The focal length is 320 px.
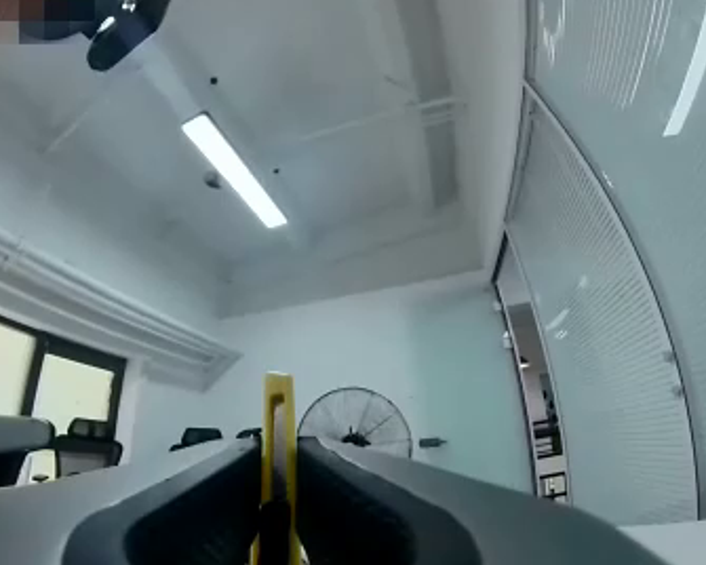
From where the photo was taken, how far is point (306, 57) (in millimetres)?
2027

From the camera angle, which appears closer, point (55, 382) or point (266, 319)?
point (55, 382)

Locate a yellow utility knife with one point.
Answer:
[272, 511]

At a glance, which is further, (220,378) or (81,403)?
(220,378)

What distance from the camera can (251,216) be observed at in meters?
3.350

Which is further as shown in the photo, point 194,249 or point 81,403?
point 194,249

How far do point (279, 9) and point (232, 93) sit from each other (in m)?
0.736

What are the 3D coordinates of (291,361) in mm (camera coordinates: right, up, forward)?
(-627, -841, 3270)

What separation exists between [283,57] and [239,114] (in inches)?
23.79

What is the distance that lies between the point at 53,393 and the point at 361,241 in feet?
11.270

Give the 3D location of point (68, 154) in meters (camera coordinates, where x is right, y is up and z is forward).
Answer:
(-2.398, 1.142, 1.955)

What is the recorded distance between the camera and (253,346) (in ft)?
11.387

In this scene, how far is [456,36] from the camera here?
1837 millimetres

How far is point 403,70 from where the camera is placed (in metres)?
2.126

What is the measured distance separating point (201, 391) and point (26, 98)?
345.8 centimetres

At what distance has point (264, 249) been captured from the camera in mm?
3940

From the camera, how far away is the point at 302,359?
3.243 meters

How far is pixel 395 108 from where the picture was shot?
7.807ft
